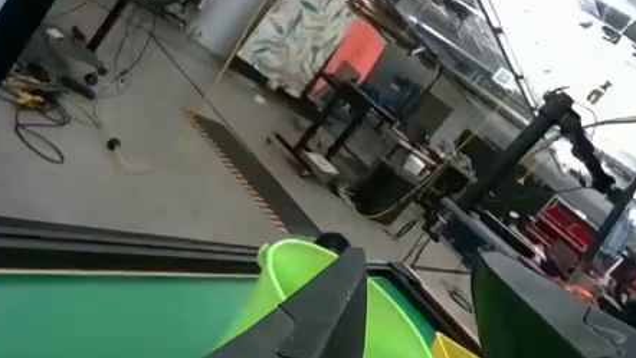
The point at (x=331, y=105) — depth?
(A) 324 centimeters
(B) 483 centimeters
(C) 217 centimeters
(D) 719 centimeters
(B) 483 centimeters
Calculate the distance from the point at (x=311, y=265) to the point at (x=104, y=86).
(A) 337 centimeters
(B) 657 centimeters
(A) 337 centimeters
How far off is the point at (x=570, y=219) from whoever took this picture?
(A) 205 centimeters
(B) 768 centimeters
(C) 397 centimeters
(C) 397 centimeters
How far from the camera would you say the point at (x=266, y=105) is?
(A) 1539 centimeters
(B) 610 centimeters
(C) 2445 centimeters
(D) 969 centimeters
(B) 610 centimeters
